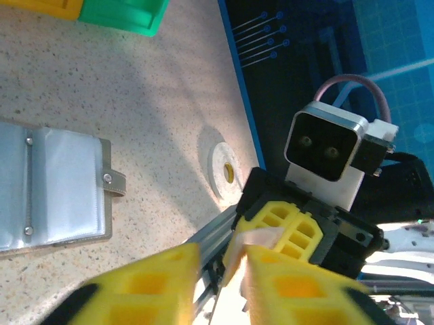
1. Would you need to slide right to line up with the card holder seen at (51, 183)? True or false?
False.
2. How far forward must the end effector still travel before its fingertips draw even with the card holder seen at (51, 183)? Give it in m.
0.116
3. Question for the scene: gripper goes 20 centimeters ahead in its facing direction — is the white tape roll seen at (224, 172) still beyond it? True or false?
True.
